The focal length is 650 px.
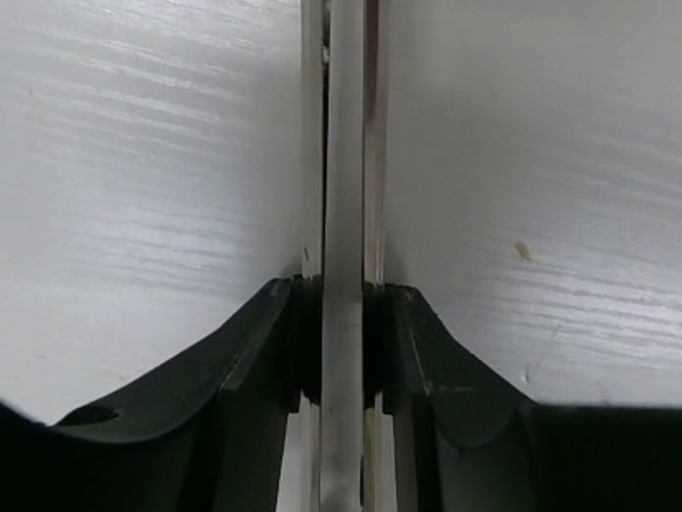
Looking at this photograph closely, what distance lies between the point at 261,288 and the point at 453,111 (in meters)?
0.059

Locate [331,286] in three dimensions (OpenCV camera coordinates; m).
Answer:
(-0.002, 0.007, 0.145)

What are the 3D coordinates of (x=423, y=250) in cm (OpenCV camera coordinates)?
(1.9, -0.1, 14.7)

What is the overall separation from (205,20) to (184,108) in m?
0.018

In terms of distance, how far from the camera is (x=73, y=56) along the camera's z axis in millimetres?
131

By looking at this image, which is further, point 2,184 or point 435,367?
point 2,184

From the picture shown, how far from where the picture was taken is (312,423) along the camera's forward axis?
0.494ft

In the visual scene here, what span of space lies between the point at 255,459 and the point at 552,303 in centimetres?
8.2

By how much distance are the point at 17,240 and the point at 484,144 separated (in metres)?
0.107

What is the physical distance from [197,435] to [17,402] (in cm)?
11.8

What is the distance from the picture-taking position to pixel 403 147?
0.446 ft

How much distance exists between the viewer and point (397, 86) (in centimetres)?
13.0

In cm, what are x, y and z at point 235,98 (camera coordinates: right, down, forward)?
(-2.2, -3.3, 13.3)

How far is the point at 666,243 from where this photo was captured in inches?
5.70

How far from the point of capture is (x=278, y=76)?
0.131 meters

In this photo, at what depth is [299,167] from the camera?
0.139 meters

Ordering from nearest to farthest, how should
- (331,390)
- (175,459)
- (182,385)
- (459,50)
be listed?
(175,459), (182,385), (459,50), (331,390)

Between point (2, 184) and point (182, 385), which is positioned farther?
point (2, 184)

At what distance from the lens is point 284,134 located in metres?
0.136

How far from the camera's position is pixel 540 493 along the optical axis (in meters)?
0.031

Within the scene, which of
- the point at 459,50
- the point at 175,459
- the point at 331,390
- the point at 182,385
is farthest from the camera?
the point at 331,390

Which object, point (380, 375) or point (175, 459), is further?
point (380, 375)

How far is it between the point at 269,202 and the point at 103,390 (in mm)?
68
